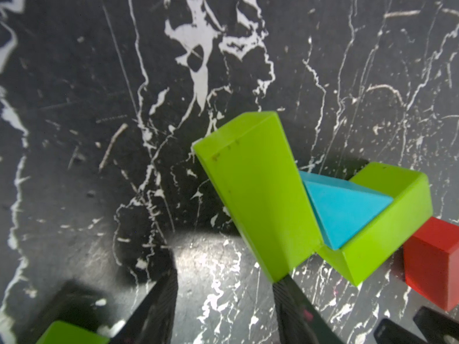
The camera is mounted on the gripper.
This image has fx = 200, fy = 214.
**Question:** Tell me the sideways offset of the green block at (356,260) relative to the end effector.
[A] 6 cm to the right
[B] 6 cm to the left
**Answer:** A

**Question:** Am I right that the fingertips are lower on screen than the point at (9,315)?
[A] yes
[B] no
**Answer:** B

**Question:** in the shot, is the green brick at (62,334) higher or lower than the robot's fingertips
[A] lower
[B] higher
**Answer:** A

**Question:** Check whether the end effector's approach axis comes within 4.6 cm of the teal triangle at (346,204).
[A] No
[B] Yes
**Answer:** A

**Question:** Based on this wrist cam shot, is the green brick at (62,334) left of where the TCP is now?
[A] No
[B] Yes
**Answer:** B

